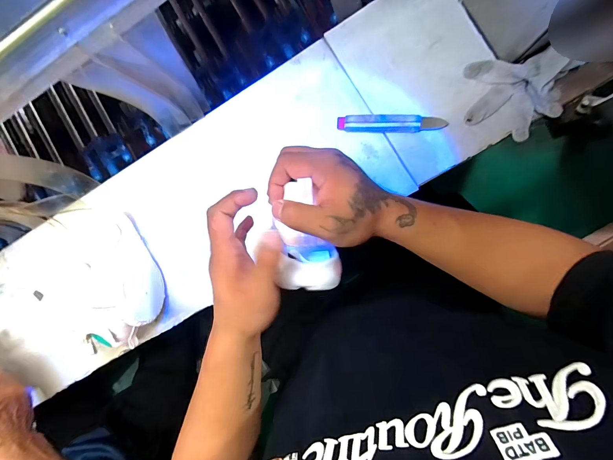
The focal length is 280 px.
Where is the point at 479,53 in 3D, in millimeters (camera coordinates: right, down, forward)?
(265, -270, 430)

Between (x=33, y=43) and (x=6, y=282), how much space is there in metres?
0.525

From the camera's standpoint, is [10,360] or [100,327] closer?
[100,327]

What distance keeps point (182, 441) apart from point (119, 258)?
12.51 inches

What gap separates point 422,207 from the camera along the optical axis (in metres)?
0.276

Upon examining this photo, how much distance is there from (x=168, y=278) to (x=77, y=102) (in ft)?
1.385

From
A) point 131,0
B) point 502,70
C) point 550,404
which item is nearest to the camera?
point 550,404

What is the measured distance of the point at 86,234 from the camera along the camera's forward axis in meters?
0.514

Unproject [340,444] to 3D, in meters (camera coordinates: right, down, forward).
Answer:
(0.027, 0.168, 0.221)

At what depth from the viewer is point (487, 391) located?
20.2cm

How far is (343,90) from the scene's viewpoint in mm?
462

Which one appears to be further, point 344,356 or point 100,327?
point 100,327

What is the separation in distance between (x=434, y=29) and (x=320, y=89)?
19.4cm

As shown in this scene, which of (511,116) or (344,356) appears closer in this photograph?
(344,356)

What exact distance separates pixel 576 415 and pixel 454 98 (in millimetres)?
418

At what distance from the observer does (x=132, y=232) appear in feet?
1.634

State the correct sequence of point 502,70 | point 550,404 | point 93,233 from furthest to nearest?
point 93,233 → point 502,70 → point 550,404

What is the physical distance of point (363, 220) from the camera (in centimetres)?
25.9

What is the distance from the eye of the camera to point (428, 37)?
43.8cm

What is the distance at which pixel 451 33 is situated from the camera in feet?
1.426

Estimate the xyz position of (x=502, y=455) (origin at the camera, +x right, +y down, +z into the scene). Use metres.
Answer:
(0.117, 0.134, 0.168)

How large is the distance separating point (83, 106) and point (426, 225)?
702 mm

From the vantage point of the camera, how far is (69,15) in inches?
10.75
